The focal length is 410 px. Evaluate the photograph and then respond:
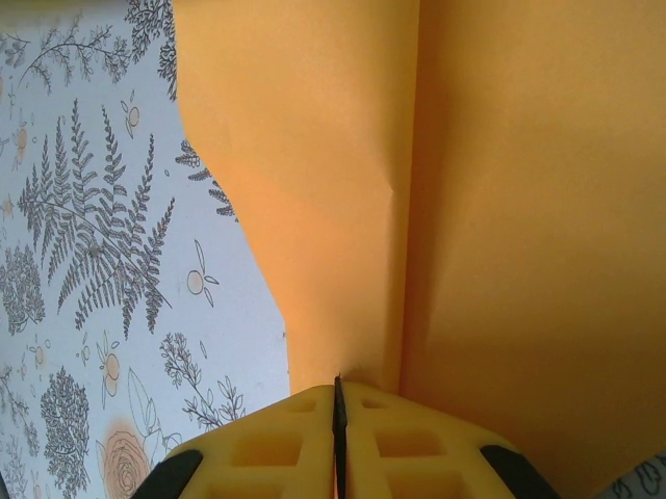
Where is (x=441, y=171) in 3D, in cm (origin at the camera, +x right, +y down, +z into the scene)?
(2.1, -1.5, 7.9)

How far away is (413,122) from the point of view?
0.268 feet

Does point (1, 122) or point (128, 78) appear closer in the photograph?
point (128, 78)

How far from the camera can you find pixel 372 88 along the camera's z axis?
0.073m

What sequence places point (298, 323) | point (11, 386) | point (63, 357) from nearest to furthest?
point (298, 323), point (63, 357), point (11, 386)

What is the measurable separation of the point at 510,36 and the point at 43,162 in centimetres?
23.2

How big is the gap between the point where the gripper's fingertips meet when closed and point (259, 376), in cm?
3.1

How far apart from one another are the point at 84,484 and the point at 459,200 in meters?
0.205

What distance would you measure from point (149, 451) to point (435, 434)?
12.5 cm

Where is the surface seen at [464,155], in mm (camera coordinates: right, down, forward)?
(24, -18, 76)

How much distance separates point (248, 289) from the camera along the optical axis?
11.7 cm

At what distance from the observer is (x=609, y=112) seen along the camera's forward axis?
64 millimetres

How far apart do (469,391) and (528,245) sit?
0.030 m

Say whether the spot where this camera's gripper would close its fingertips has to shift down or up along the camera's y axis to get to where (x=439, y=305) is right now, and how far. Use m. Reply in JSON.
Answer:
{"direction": "up", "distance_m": 0.024}

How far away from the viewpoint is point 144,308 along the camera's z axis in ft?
0.493

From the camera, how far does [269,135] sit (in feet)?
0.290

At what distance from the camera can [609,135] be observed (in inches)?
2.53

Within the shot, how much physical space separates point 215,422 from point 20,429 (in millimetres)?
184

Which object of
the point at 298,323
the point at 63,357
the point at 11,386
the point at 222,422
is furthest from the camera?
the point at 11,386

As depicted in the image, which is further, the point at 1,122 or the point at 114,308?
the point at 1,122

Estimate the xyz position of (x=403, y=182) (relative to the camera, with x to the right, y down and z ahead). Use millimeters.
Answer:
(13, -13, 78)

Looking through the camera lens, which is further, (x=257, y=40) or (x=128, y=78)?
(x=128, y=78)

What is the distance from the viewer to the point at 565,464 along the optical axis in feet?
0.225

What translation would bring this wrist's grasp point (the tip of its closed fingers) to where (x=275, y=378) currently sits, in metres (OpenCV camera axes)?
(-0.018, 0.000, 0.017)

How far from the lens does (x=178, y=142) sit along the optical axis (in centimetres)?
13.8

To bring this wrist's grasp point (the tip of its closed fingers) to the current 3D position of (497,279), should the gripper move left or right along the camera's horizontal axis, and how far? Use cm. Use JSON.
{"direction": "right", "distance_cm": 2.8}

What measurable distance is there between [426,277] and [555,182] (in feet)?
0.095
